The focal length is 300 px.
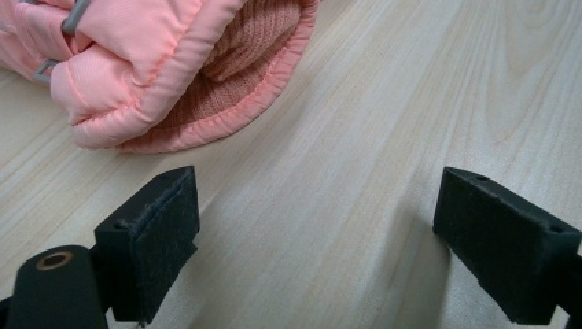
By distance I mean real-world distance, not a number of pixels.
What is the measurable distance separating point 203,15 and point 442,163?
9.7 centimetres

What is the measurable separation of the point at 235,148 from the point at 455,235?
0.080 meters

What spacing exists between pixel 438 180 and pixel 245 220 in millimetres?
73

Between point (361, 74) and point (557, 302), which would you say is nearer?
point (557, 302)

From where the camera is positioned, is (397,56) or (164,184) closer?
(164,184)

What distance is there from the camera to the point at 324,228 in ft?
0.336

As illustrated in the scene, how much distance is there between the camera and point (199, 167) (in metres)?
0.113

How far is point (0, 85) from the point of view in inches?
5.18

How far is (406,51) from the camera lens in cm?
14.3

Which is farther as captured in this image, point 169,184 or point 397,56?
point 397,56

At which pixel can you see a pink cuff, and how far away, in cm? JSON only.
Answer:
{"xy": [177, 67], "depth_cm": 8.1}

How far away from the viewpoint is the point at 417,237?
10.1cm

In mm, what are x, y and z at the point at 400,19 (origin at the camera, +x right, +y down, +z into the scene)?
(57, -75, 154)

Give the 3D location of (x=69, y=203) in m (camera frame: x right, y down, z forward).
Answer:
(-0.079, 0.014, 0.105)

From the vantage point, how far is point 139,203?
66 mm

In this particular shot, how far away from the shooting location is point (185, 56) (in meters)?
0.080

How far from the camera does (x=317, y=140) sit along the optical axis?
11.9 centimetres

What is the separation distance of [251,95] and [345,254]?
7.1cm
